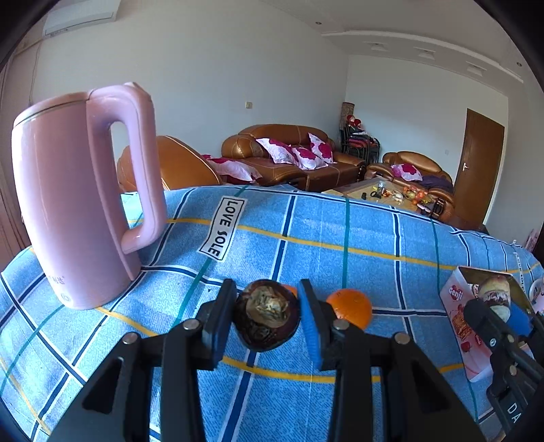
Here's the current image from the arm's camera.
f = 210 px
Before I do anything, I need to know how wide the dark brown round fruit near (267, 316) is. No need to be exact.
Around 3 centimeters
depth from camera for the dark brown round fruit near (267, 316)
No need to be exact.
Around 9 centimeters
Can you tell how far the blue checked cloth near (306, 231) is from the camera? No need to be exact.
Around 26 centimeters
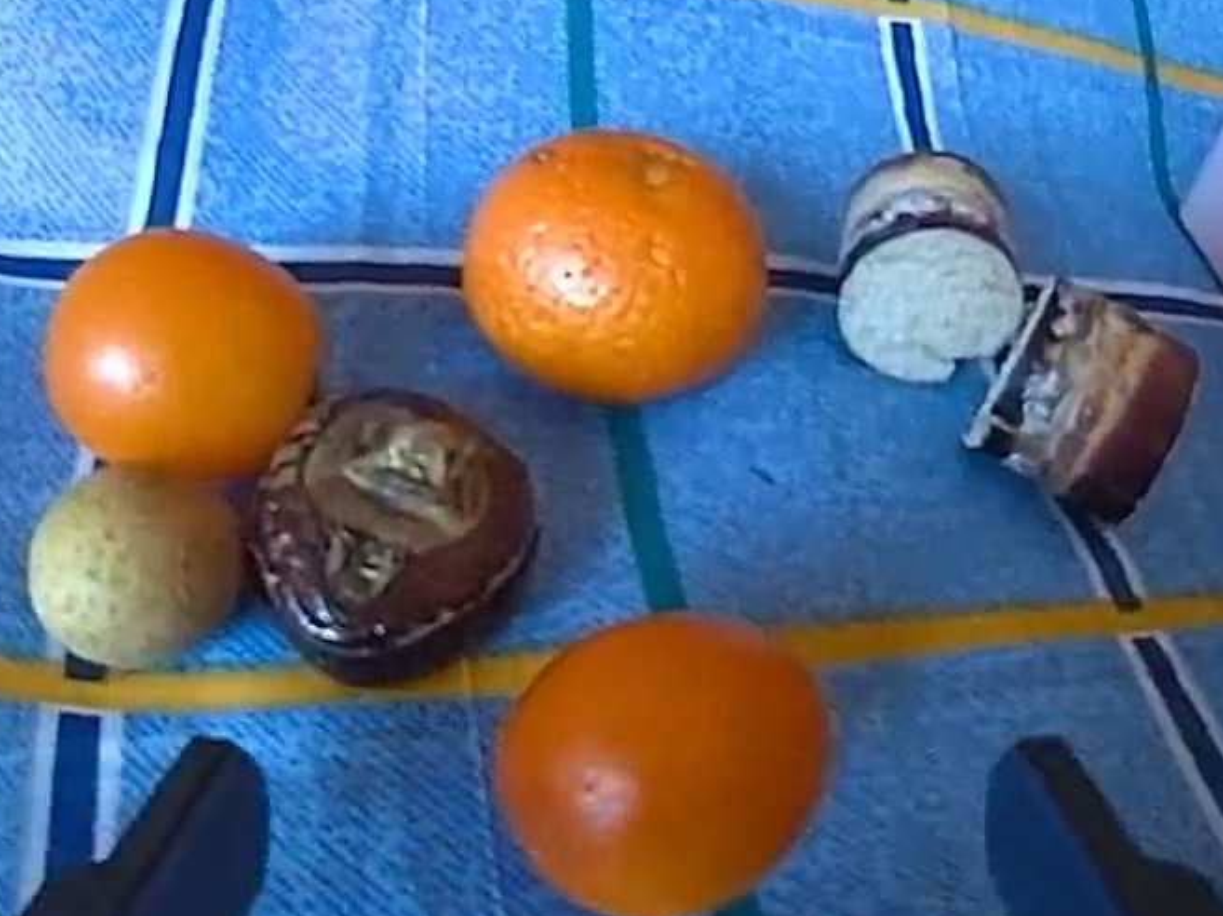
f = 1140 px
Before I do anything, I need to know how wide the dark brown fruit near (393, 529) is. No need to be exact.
Around 3 centimeters
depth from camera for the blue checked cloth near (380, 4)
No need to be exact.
Around 21 centimeters
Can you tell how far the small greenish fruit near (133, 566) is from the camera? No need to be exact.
Around 12 centimeters
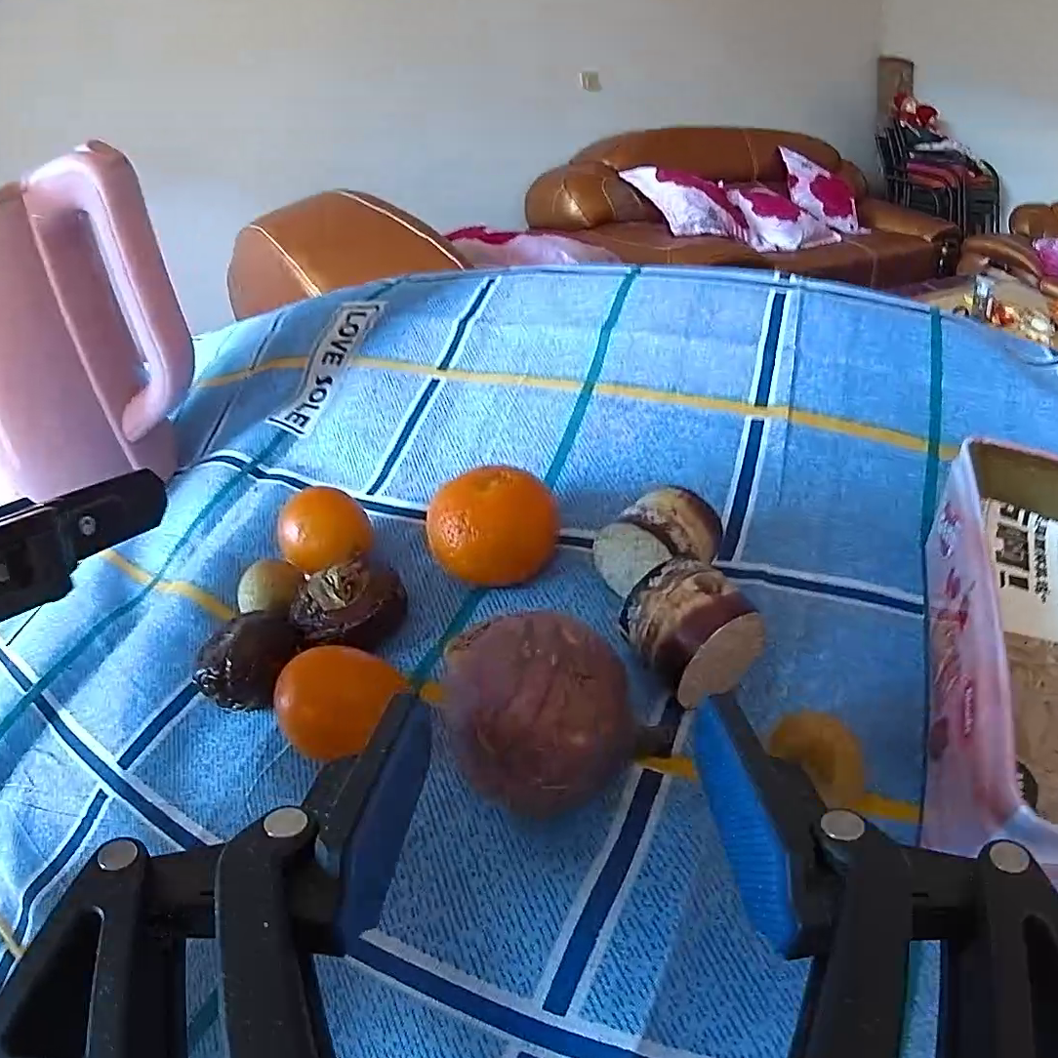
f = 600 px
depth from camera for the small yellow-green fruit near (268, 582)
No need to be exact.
Around 20 centimeters
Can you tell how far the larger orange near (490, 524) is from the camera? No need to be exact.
Around 19 centimeters
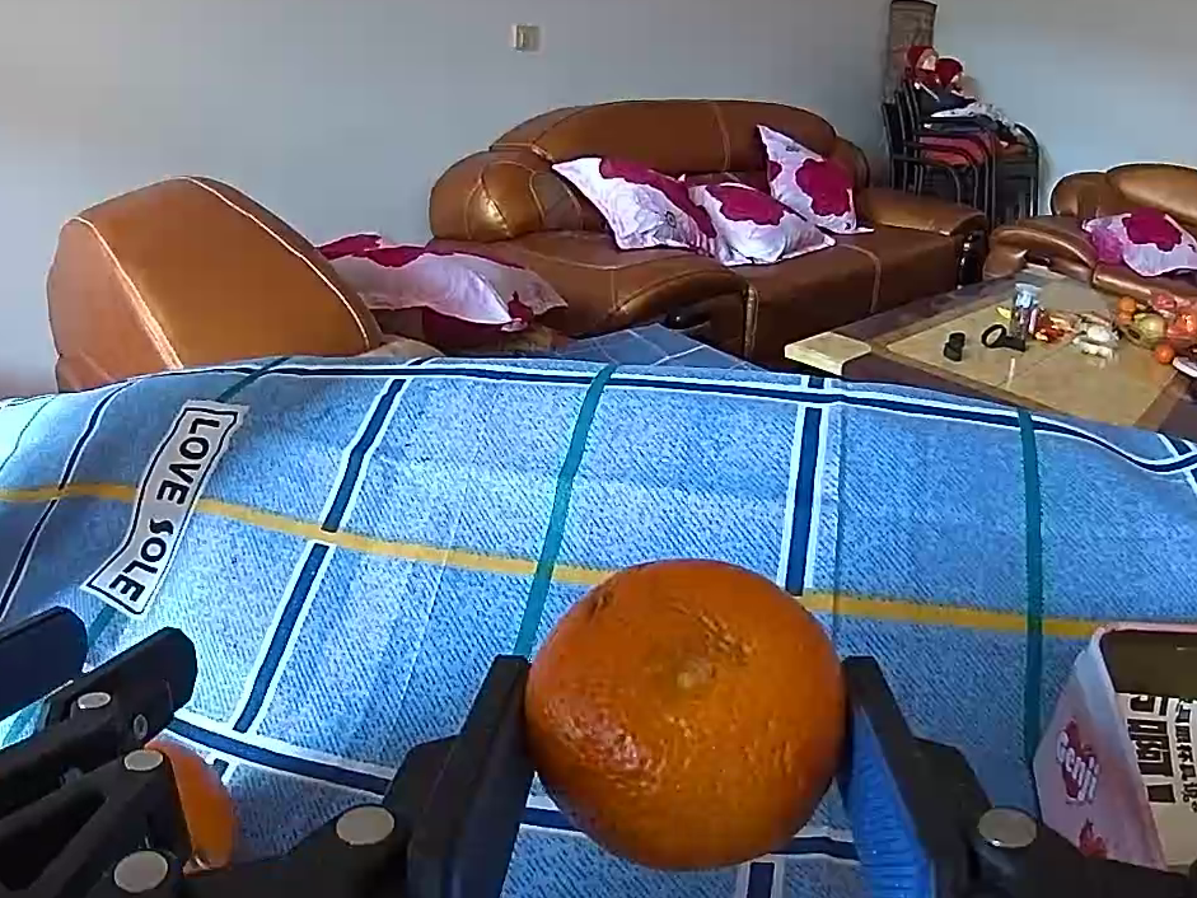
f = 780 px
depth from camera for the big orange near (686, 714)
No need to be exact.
Around 9 centimeters
